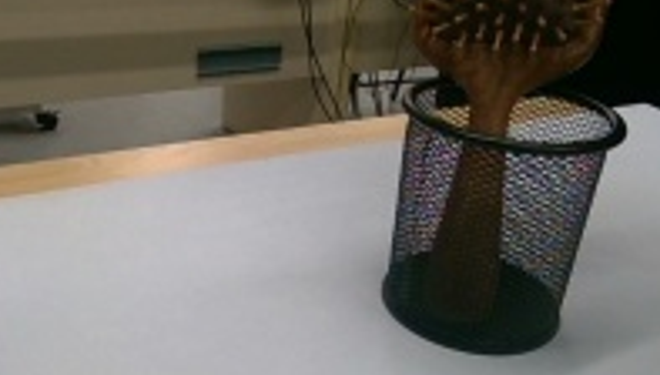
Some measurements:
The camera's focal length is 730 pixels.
Question: I'm checking: the spot at <108, 68> further than 2 m from the camera? Return a boolean.
Answer: False

Question: What distance is there between the spot at <45, 336> and the spot at <55, 272>?
Answer: Best guess: 0.05 m.

Question: From where this photo was taken, how far away is the spot at <179, 118>?
Answer: 2.29 m from the camera.

Question: Which lies at the greater depth: the spot at <45, 336> or the spot at <55, 272>?
Answer: My answer is the spot at <55, 272>.

Question: What is the true 3D distance from the spot at <85, 135> to the spot at <61, 148>?
Answer: approx 0.12 m

Question: Can you tell me which is farther away, the spot at <61, 148> or the spot at <118, 112>?
Answer: That would be the spot at <118, 112>.

Question: Please tell me the depth of the spot at <85, 135> as seen from the camera.
Answer: Around 2.09 m.

